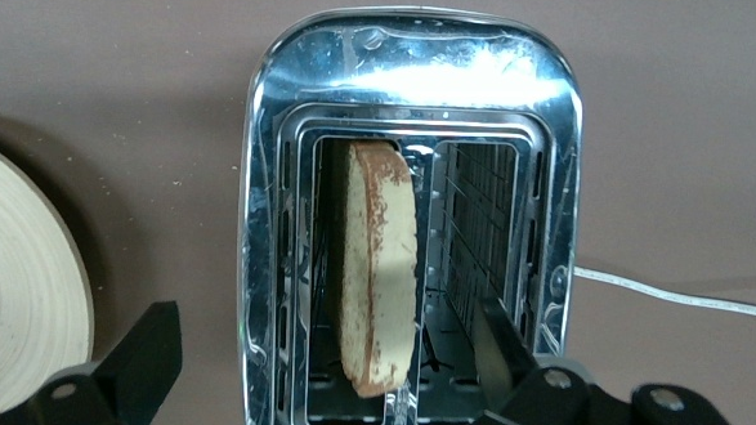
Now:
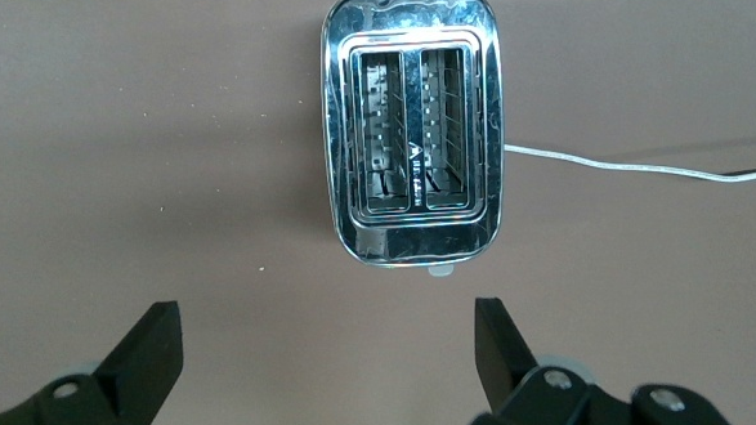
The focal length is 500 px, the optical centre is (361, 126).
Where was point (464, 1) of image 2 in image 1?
[527, 59]
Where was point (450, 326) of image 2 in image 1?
out of view
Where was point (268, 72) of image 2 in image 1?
[189, 119]
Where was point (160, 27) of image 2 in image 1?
[28, 35]
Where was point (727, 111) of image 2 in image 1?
out of view
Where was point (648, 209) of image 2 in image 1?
[731, 365]
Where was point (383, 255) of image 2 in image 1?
out of view
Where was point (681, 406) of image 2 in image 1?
on the gripper
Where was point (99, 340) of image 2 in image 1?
out of view
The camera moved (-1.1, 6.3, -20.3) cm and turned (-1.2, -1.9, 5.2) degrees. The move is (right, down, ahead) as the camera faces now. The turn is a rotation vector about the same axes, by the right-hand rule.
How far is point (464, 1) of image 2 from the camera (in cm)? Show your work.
Same point in image 1: (527, 59)
Lens distortion: small
Corrected for the turn = (527, 59) rotated by (1.2, 1.9, -5.2) degrees = (539, 32)
Shift in x = 539 − 464 = 75 px
Pixels from centre = 539 − 361 = 178 px
Depth = (focal length × move right − pixels from centre × move ahead) ÷ shift = (500 × (-1.1) − 178 × (-20.3)) ÷ 75 = (-550 − (-3613.4)) ÷ 75 = 3063.4 ÷ 75 = 40.8 cm
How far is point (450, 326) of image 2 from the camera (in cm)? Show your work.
Same point in image 1: out of view, so can't triangulate
Estimated depth ≈ 64.0 cm
